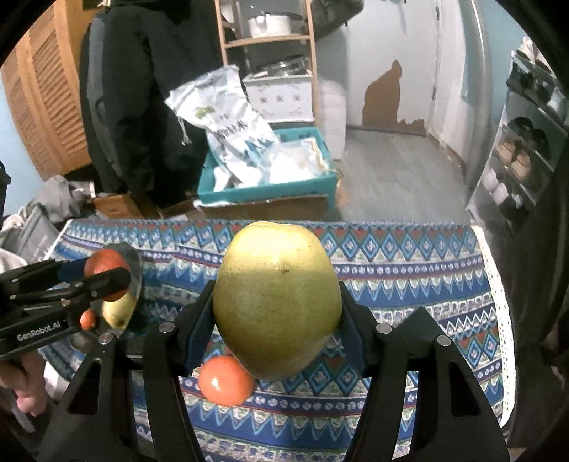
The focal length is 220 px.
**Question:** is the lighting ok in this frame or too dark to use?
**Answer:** Lighting is fine, the room is evenly lit and the main objects are easy to see.

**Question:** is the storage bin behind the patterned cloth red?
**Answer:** No, it's teal.

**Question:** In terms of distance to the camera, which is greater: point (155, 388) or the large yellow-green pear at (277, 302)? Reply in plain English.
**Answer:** the large yellow-green pear at (277, 302)

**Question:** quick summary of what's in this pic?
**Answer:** A black gripper holds a big yellow-green fruit over a blue patterned cloth, with another gripper holding a reddish fruit at left and household clutter behind.

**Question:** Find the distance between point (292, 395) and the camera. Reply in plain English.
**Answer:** Roughly 9 inches from the viewpoint.

